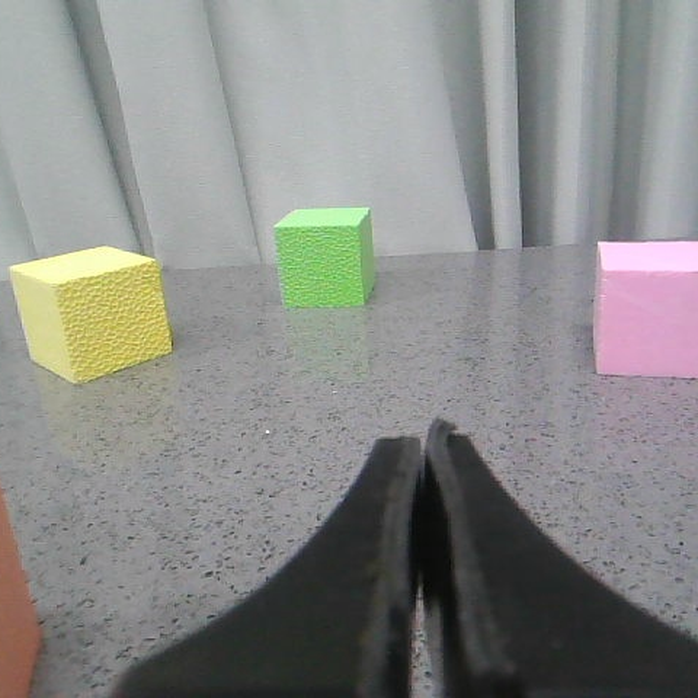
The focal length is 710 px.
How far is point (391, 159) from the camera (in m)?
0.62
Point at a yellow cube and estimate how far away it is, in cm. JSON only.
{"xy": [90, 309], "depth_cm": 39.9}
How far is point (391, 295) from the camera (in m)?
0.53
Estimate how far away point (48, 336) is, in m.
0.41
